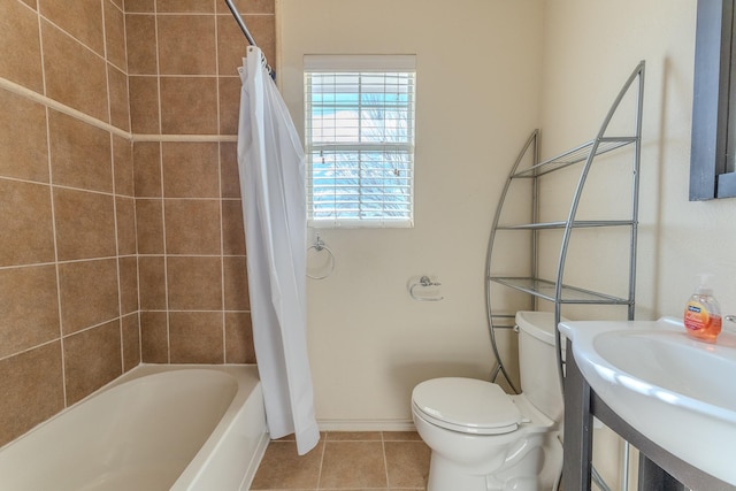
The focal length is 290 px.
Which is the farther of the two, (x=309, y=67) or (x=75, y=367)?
(x=309, y=67)

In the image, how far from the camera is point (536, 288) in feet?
4.50

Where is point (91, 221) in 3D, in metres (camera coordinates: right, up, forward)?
(-1.20, 0.10, 1.26)

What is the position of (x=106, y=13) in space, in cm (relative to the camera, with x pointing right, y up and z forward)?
(-123, 109, 136)

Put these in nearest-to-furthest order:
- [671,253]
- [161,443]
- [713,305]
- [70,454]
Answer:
[713,305]
[671,253]
[70,454]
[161,443]

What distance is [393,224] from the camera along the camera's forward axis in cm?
157

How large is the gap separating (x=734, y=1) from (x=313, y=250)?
160 centimetres

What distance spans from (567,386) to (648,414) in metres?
0.36

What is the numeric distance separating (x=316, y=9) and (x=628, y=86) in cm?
142

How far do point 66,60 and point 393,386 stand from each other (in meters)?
2.08

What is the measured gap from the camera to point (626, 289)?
1.02m

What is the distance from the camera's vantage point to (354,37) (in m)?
1.51

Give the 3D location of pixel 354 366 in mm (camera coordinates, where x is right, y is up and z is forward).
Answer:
(-73, -670, 1615)

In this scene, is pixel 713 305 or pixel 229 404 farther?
pixel 229 404

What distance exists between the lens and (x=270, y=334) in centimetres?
139

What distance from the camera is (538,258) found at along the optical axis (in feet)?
5.08

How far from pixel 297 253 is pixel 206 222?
0.57 m

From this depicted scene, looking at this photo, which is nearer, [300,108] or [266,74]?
[266,74]

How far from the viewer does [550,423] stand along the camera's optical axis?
1101 millimetres

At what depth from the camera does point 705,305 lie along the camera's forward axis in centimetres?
68

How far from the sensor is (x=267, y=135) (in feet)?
4.17

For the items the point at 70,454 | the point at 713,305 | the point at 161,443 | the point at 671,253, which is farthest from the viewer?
the point at 161,443

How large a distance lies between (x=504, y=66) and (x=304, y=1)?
42.7 inches
